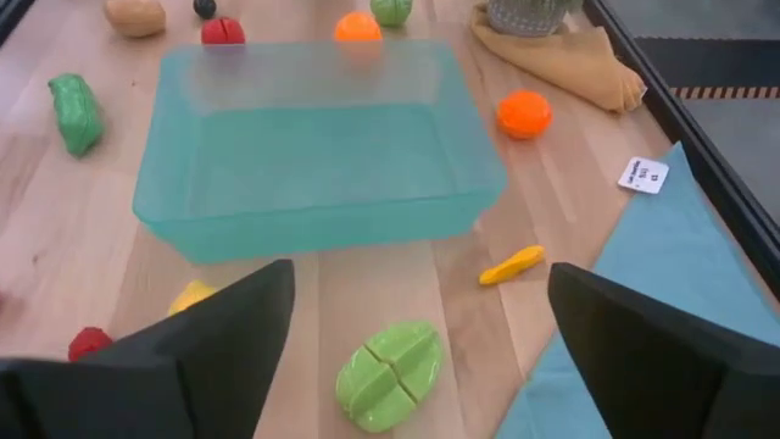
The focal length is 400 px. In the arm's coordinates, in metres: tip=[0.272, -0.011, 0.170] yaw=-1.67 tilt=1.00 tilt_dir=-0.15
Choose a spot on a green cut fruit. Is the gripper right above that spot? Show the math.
Green cut fruit: at (390, 372)
Where the gripper would land: (387, 401)
Offset right in the image ≈ 0.001 m
Offset up in the image ≈ 0.015 m
Image right, in the arm's axes = (cos(yaw), sin(yaw)) = (cos(-1.67), sin(-1.67)) = (-0.099, -0.995)
Image up, in the arm's axes = (-sin(yaw), cos(yaw)) = (0.995, -0.099)
Move = offset right * image right + offset up * image up = 0.001 * (-0.099, -0.995) + 0.015 * (0.995, -0.099) = (0.015, -0.002) m
Goal = tip + move = (0.272, -0.011) + (0.015, -0.002) = (0.287, -0.013) m
Length of the move = sqrt(0.015^2 + (-0.002)^2) = 0.015 m
Lined up (within 0.02 m)? 0.015 < 0.02, so yes
